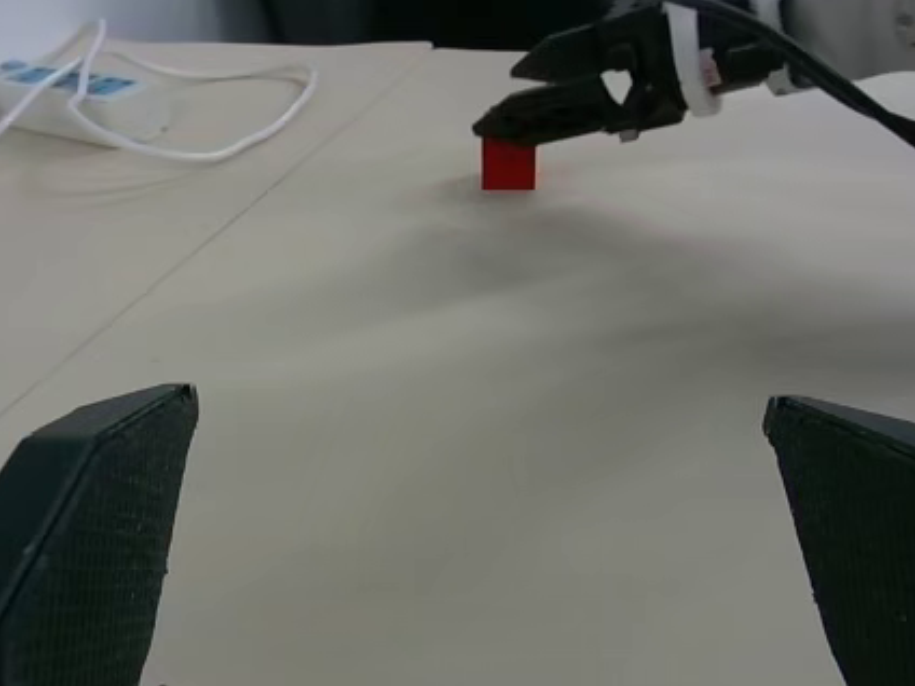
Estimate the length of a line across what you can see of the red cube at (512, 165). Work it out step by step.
True size: about 3.2 cm
Opposite edges: (482, 165), (536, 165)
Size in the image = 536 - 482 = 54 px
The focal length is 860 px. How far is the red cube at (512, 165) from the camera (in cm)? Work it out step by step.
Distance = focal length * true size / size in the image = 860 * 3.2 / 54 = 51.0 cm
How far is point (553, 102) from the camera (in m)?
0.454
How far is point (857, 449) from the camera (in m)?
0.085
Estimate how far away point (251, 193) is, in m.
0.535
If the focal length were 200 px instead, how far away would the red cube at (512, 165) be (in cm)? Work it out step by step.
Distance = focal length * true size / size in the image = 200 * 3.2 / 54 = 11.9 cm
